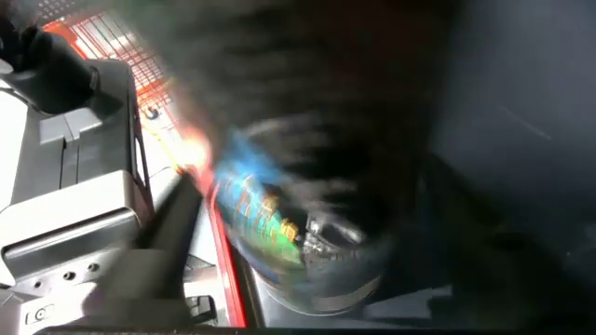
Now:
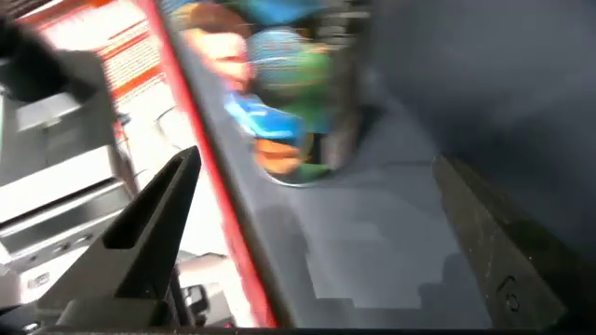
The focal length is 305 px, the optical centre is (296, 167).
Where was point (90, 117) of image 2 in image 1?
[110, 136]
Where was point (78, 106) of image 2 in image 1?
[99, 122]
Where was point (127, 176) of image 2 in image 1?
[142, 205]
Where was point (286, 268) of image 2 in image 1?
out of view
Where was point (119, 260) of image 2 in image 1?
on the gripper
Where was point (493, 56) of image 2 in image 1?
[590, 150]
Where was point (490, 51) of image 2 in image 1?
[586, 143]
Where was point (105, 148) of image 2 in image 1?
[121, 173]
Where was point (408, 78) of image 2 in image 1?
[475, 166]
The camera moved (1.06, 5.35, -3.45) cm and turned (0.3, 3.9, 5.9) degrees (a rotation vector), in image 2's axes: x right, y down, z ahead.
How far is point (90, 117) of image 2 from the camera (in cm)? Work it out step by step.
In image 1: (110, 136)
Lens distortion: small
Corrected for the turn = (110, 136) rotated by (-0.3, -3.9, -5.9) degrees = (78, 157)
Disparity in y = 157 - 117 = 40 px
Pixels from centre = 157 - 167 = -10 px
Depth = (focal length * move down - pixels from centre * move ahead) / disparity = (305 * 5.35 - (-10) * (-3.45)) / 40 = (1631.75 - 34.5) / 40 = 1597.25 / 40 = 39.9 cm
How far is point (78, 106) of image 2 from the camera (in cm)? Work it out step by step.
In image 1: (99, 122)
Lens distortion: small
Corrected for the turn = (99, 122) rotated by (-0.3, -3.9, -5.9) degrees = (65, 144)
Disparity in y = 144 - 106 = 38 px
Pixels from centre = 144 - 167 = -23 px
Depth = (focal length * move down - pixels from centre * move ahead) / disparity = (305 * 5.35 - (-23) * (-3.45)) / 38 = (1631.75 - 79.35) / 38 = 1552.4 / 38 = 40.9 cm
